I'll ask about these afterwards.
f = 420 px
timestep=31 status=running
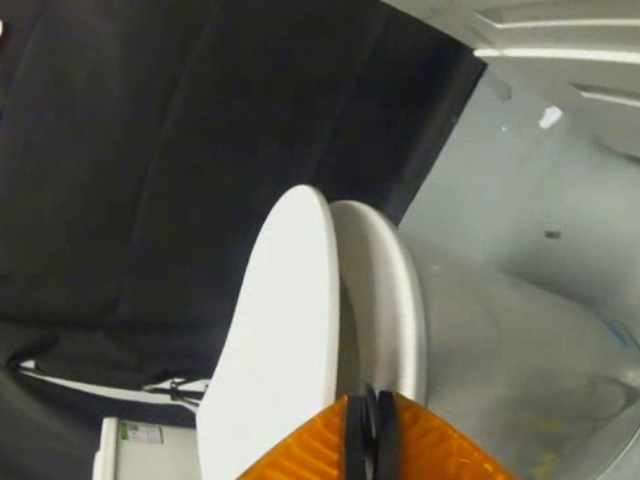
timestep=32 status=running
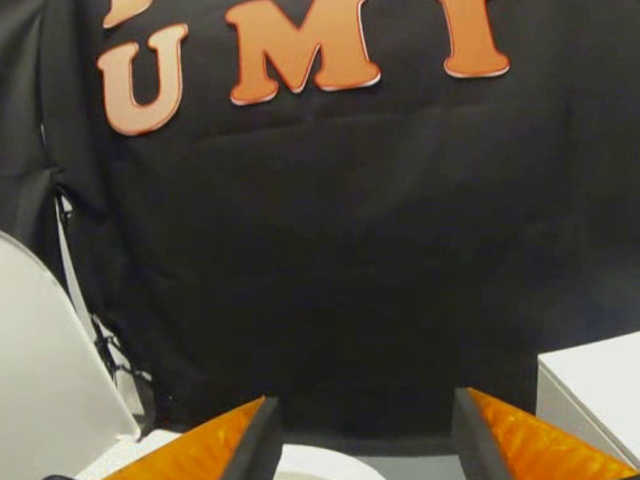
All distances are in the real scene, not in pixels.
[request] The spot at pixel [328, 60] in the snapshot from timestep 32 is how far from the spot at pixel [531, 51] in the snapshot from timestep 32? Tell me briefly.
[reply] approx 20.5 in
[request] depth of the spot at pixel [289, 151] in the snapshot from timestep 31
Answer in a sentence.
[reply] The spot at pixel [289, 151] in the snapshot from timestep 31 sits about 38.9 in away.
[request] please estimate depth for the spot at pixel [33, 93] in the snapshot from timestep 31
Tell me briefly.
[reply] 28.3 in from the camera.
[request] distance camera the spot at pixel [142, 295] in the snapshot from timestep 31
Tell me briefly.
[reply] 44.8 in, roughly.
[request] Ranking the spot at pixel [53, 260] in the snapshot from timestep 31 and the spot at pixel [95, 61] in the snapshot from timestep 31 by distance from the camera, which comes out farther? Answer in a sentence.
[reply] That's the spot at pixel [53, 260] in the snapshot from timestep 31.
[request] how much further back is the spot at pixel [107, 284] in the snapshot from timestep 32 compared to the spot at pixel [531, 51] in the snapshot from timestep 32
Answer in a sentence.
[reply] The spot at pixel [107, 284] in the snapshot from timestep 32 is farther by 19.9 in.
